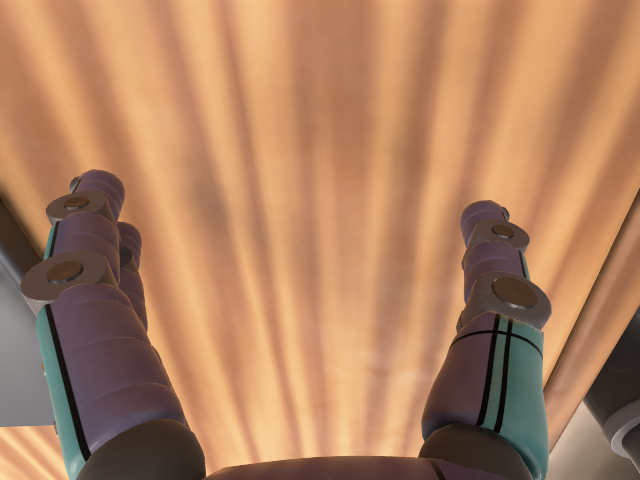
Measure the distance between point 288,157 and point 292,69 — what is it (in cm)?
2.7

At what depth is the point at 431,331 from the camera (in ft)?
0.549

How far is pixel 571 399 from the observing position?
0.648 ft

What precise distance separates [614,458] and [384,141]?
2.790 m

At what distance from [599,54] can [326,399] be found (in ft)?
0.629

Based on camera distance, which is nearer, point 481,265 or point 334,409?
point 481,265

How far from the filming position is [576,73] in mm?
104

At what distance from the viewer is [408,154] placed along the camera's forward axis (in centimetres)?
11.8

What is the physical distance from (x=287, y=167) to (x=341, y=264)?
4.7 centimetres

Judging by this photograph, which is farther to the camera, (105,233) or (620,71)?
(620,71)

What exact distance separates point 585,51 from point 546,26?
0.048 ft

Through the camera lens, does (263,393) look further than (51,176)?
Yes

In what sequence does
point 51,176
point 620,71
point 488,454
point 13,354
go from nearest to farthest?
point 488,454, point 620,71, point 51,176, point 13,354

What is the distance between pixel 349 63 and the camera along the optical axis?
0.103 meters

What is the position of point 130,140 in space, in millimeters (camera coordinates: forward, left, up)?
(117, 63, 33)

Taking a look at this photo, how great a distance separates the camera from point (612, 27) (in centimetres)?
9.7

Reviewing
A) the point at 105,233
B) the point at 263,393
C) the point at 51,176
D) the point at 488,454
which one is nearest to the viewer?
the point at 488,454

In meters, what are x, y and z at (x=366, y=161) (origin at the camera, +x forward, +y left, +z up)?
(0.120, -0.016, 0.027)

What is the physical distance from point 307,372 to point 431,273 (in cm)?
8.7

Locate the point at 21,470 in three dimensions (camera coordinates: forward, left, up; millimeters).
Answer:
(255, 218, -168)

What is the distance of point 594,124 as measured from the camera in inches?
4.42

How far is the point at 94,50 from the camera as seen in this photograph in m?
0.102

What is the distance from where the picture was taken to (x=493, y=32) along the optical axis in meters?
0.098
